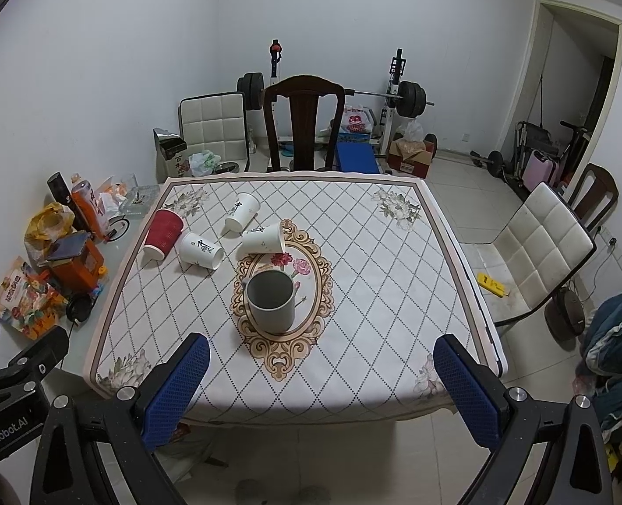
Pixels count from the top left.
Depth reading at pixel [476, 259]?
approx. 40.3 inches
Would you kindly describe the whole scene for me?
A table with a patterned cloth stands in a room with pale walls and a tiled floor, with chairs around it and assorted cups on top. Barbell equipment and various items sit by the back wall, and a cluttered surface is on the left. Black robot grippers with blue pads reach in from the lower corners.
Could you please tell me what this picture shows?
It shows two robot gripper arms in front of a table with a patterned cloth, on which there are several cups.
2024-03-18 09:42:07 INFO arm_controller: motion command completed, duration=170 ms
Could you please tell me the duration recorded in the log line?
The recorded duration is 170 ms.
